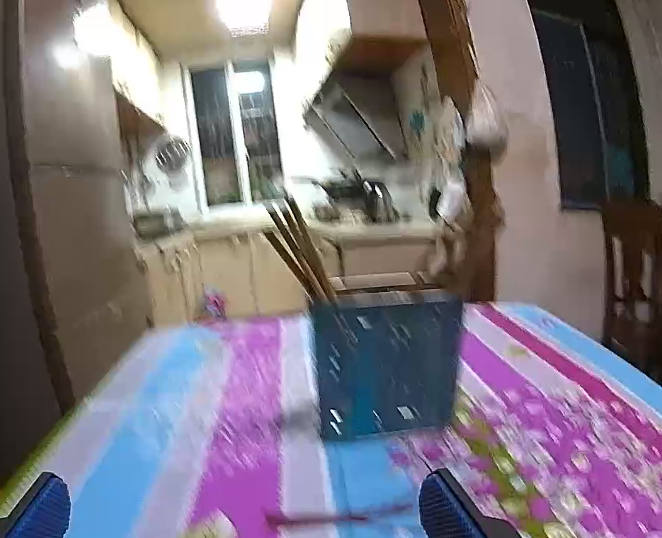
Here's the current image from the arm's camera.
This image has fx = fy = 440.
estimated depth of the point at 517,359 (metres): 0.58
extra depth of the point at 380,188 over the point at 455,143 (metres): 0.61
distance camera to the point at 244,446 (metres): 0.40
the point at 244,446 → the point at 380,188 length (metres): 1.99
